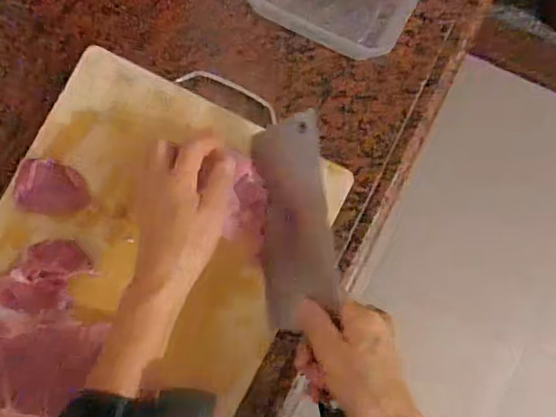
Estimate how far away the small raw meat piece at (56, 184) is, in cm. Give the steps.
Endpoints: (12, 191), (90, 190)
Real size ≈ 6.9 cm
Apparent size = √((90 - 12)² + (191 - 190)²) = 78 px
Focal length ≈ 510 px
Distance = focal length × real size / apparent size = 510 × 6.9 / 78 = 45.1 cm
